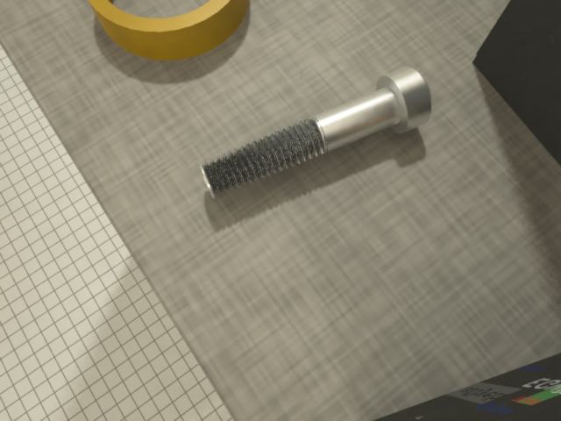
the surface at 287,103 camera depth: 24.4 cm
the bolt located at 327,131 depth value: 21.1 cm
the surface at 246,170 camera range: 20.8 cm
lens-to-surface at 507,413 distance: 13.9 cm
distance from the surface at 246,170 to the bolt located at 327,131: 4.3 cm
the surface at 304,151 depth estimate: 21.4 cm
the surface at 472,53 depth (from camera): 25.3 cm
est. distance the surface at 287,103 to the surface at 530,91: 12.6 cm
